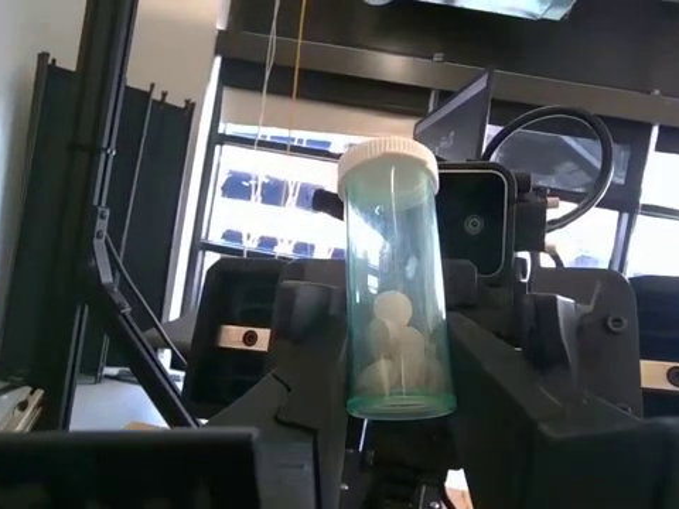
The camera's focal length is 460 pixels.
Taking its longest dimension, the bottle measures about six centimetres.
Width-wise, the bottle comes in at two centimetres.
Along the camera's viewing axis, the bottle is nine centimetres out.
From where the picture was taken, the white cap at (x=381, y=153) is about eleven centimetres away.
